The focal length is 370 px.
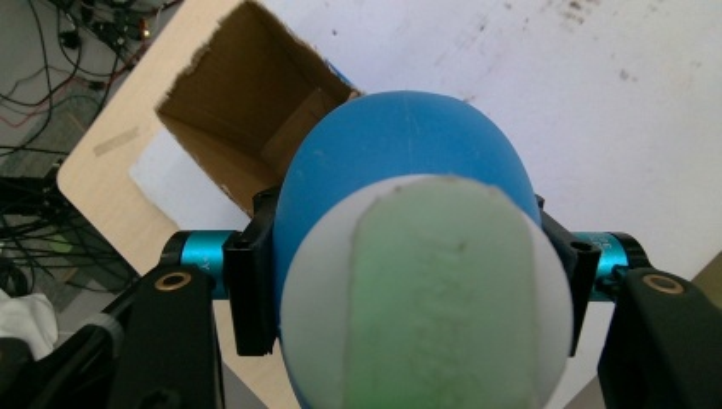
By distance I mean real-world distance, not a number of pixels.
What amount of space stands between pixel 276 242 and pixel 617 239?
8.5 cm

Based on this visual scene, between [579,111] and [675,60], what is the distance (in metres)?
0.095

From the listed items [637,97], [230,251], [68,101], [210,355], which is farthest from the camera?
[68,101]

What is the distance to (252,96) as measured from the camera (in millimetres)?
318

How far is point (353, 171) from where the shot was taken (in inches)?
3.18

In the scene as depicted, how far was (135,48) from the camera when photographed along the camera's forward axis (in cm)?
126.1

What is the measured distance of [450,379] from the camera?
5.6cm

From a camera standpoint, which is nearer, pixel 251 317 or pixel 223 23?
pixel 251 317

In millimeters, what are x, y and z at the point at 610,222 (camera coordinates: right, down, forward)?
(230, 16, 339)

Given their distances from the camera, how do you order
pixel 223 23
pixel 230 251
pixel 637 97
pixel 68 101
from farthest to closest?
pixel 68 101 → pixel 637 97 → pixel 223 23 → pixel 230 251

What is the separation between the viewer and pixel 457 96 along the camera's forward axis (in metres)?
0.367

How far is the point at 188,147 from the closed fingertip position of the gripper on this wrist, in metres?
0.187

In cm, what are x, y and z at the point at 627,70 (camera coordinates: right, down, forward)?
(25.1, -12.6, 34.6)

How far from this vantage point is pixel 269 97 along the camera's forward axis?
0.337 meters

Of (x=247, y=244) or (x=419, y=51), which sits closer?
(x=247, y=244)

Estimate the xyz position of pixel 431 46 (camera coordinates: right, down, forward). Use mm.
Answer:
(71, -160, 374)

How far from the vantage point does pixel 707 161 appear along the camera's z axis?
0.331m

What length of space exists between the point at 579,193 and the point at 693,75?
0.148 metres

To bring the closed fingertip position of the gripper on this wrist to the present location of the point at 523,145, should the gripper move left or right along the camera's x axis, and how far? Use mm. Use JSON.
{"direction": "right", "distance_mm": 147}

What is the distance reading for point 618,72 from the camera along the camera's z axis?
0.347 meters

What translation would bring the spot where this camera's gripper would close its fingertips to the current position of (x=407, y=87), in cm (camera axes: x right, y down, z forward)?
(3.8, -12.6, 26.2)

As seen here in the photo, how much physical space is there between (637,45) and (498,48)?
0.416ft

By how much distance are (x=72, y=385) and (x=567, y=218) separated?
37.2cm

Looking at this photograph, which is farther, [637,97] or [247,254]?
[637,97]

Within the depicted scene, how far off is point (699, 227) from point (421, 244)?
397 millimetres

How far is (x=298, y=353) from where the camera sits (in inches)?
2.46

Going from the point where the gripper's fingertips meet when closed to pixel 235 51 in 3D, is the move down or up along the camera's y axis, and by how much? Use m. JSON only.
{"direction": "up", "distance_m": 0.117}
